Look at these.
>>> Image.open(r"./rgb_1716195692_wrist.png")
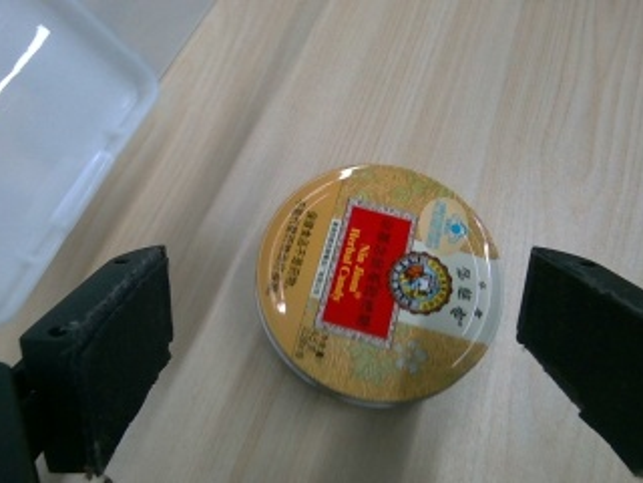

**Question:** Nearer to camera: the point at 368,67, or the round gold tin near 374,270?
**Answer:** round gold tin near 374,270

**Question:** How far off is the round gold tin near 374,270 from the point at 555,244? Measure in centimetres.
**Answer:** 7.6

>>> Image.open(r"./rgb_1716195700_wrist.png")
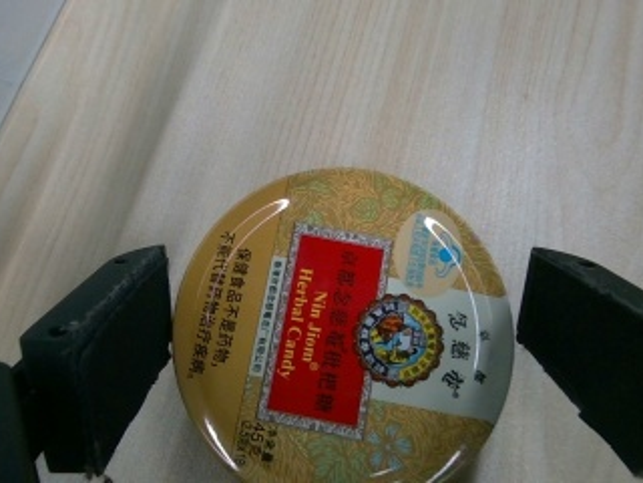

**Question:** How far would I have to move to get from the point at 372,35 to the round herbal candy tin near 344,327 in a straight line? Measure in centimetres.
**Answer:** 9.3

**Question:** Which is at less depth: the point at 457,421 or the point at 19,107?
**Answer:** point at 457,421

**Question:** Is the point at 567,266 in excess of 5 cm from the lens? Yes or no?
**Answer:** Yes.

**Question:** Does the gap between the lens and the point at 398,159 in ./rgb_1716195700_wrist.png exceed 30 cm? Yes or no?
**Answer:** No.

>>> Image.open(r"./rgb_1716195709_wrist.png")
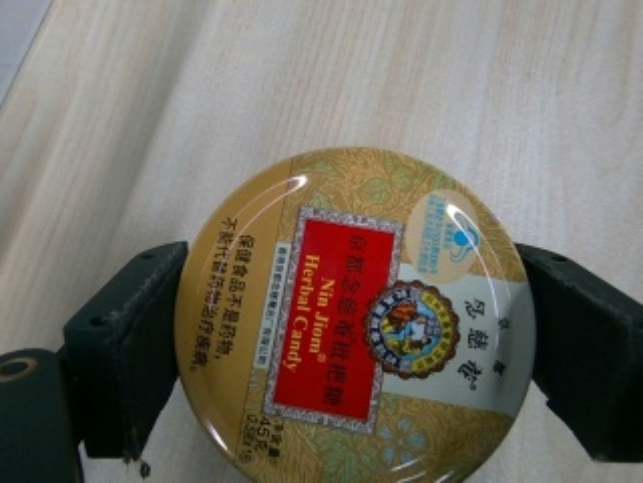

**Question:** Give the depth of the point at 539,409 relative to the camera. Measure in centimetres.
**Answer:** 10.6

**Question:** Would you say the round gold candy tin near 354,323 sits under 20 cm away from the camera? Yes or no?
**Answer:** Yes.

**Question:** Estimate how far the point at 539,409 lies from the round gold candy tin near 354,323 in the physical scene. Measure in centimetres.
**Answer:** 6.4

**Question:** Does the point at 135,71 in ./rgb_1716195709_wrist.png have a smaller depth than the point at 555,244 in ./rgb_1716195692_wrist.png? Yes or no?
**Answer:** Yes.

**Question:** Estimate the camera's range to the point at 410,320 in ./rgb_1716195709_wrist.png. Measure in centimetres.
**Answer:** 7.3

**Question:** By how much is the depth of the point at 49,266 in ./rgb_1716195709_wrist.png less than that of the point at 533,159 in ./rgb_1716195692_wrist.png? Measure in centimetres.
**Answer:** 6.0

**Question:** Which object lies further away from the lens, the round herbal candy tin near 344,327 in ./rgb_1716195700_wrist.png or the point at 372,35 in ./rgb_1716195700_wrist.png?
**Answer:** point at 372,35 in ./rgb_1716195700_wrist.png

